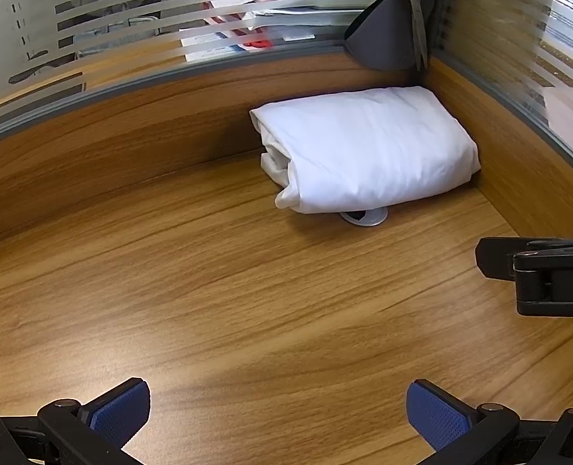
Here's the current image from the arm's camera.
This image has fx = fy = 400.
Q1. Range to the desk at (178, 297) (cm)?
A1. 36.3 centimetres.

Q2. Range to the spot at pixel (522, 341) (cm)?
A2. 32.8 centimetres.

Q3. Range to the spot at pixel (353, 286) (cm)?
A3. 37.1 centimetres.

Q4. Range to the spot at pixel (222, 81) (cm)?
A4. 41.9 centimetres.

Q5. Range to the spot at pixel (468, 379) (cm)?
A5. 30.6 centimetres.

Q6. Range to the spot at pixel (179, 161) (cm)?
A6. 47.0 centimetres.

